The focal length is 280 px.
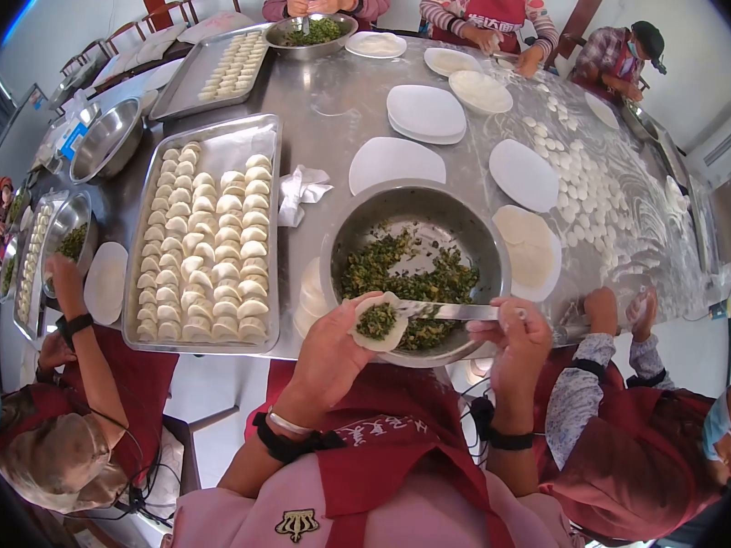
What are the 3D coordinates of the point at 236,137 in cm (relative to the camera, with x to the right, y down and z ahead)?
(-30.5, -31.6, 54.8)

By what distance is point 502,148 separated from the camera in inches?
22.10

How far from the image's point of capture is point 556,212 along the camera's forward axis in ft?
1.779

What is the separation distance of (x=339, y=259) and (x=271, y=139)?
0.333 metres

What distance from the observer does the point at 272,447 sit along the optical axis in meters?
0.262

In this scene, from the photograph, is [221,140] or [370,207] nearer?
[370,207]

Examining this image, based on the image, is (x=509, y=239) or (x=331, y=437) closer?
(x=331, y=437)

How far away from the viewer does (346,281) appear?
1.402 feet

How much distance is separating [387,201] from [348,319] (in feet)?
0.789

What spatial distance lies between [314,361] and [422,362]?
0.537ft

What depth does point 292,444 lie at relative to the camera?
26.9 cm

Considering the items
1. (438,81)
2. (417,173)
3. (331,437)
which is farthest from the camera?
(438,81)

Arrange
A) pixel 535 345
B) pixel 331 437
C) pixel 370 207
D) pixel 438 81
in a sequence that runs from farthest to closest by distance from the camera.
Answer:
1. pixel 438 81
2. pixel 370 207
3. pixel 331 437
4. pixel 535 345

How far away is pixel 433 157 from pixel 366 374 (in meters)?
0.443

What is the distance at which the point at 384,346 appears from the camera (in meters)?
0.329

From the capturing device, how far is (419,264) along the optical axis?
1.600 feet

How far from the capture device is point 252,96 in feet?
2.036

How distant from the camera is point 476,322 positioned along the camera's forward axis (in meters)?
0.297

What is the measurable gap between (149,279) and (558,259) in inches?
32.71

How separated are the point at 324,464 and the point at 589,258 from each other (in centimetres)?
68.8

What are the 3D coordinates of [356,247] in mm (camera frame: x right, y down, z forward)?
(-16, -44, 471)

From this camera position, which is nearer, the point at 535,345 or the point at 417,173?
the point at 535,345

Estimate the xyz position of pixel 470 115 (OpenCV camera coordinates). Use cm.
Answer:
(27.3, -41.1, 60.5)
